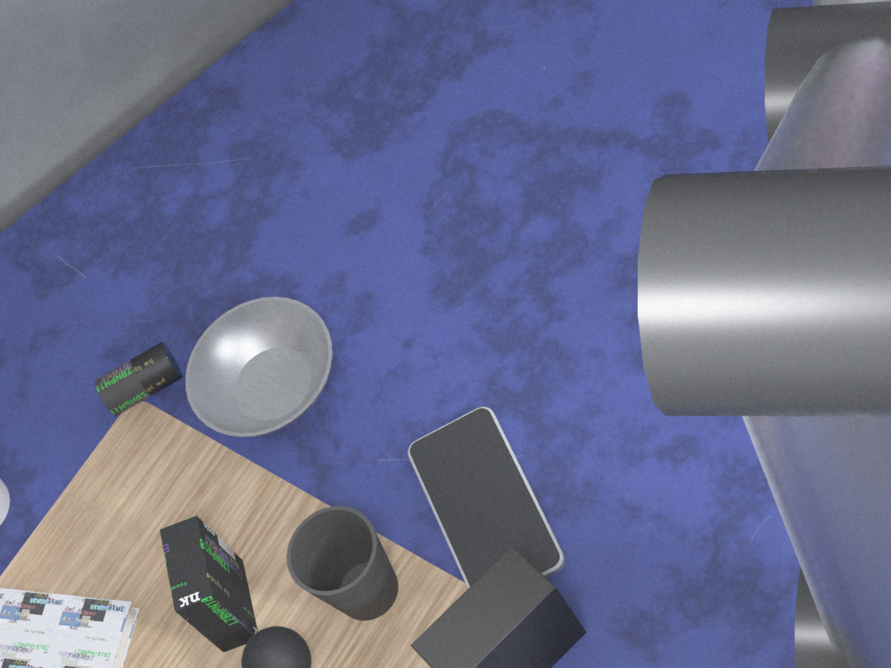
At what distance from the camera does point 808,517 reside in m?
0.804

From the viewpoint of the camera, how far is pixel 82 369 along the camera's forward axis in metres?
1.502

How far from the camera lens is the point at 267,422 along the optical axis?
141.6 centimetres

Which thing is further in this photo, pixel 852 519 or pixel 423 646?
pixel 423 646

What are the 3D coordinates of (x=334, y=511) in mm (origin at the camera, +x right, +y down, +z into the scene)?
(-77, 123, 1278)

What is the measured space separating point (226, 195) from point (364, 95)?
5.65 inches

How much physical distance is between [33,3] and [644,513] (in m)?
0.665

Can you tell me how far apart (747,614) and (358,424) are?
1.101 feet

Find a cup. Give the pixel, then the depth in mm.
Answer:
[340,560], 1321 mm

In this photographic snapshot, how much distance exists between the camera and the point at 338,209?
150.3 cm

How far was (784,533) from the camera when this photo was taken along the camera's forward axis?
125.4 cm

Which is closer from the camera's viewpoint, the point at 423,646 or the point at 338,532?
the point at 423,646

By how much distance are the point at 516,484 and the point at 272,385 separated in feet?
0.743

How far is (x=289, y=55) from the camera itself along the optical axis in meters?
1.601

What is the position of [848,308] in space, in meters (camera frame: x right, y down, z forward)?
(0.140, -0.009, 0.640)

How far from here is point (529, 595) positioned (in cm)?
119.1

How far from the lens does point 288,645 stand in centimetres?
127.5

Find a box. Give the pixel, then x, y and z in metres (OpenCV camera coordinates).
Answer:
(209, 584), at (-0.162, 0.172, 1.267)

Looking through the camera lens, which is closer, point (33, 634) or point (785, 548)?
point (785, 548)
